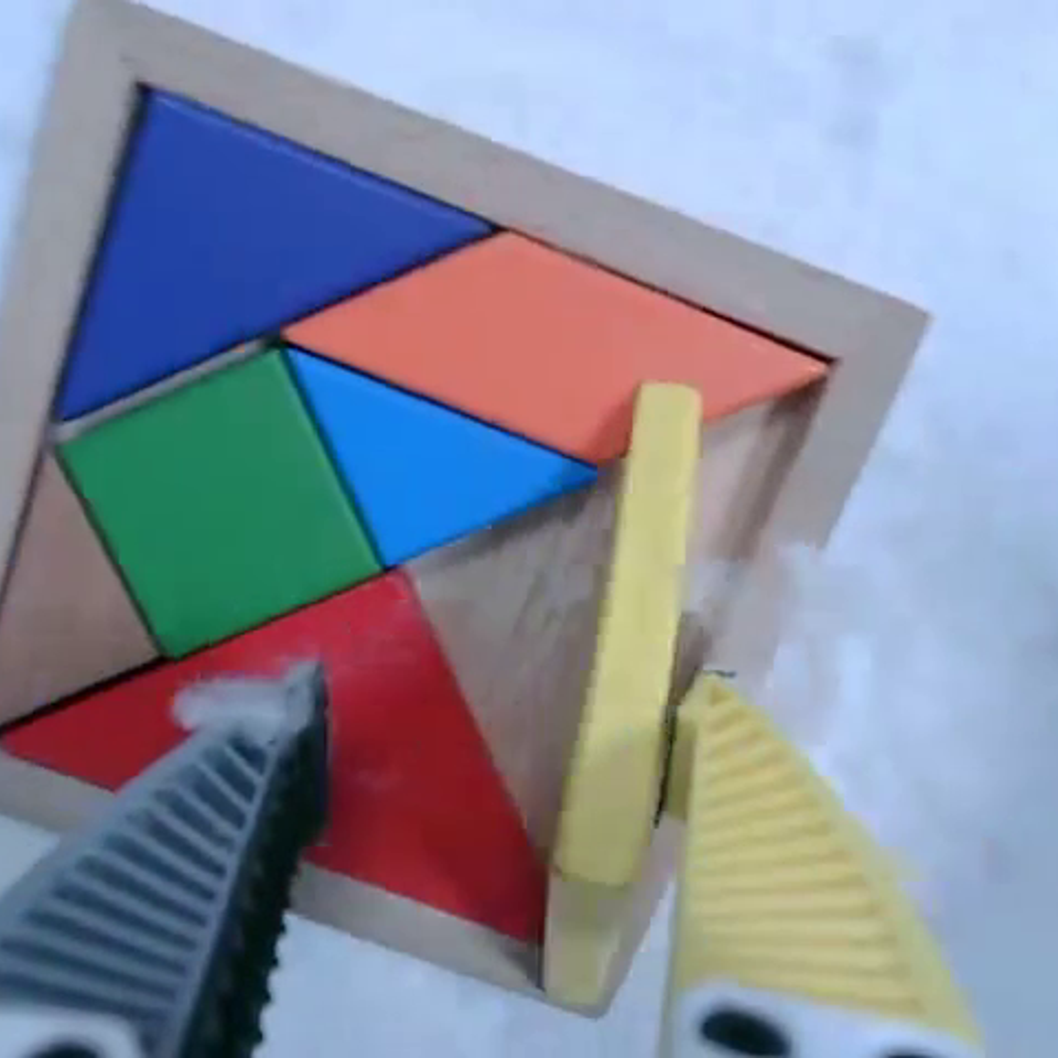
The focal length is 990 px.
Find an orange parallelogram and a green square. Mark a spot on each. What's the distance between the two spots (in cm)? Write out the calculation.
Orange parallelogram: at (541, 331), depth ≈ 14.2 cm
Green square: at (221, 497), depth ≈ 14.9 cm
Difference in the image plane ≈ 5.2 cm
Depth difference = 14.9 − 14.2 = 0.7 cm
Total distance = √(difference in the image plane² + depth difference²) = √(5.2² + 0.7²) = 5.2 cm
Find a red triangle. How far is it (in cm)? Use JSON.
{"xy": [386, 761], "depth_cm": 15.9}
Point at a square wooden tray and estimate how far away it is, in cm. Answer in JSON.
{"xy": [14, 422], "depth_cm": 15.1}
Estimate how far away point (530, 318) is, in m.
0.142
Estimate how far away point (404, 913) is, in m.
0.168
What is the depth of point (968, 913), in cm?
16.7
